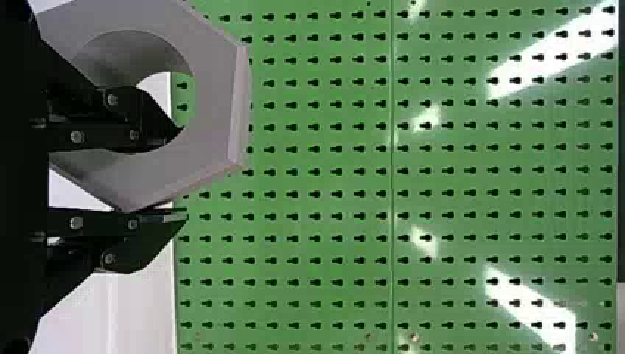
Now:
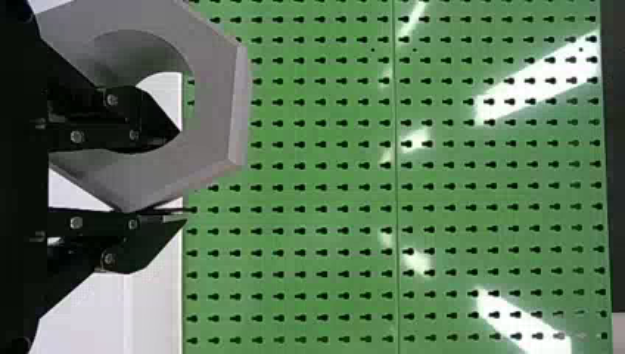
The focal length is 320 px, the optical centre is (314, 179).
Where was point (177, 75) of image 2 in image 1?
hidden
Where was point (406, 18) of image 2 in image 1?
out of view
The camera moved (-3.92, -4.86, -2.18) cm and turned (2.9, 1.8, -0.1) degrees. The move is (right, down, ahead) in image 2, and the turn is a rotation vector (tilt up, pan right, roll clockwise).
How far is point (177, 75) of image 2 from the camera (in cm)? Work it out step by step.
Match in image 1: hidden, so can't triangulate
Depth by eye ~ 71.8 cm
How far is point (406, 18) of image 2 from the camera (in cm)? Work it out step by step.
Match in image 1: out of view, so can't triangulate
Depth by eye ~ 75.6 cm
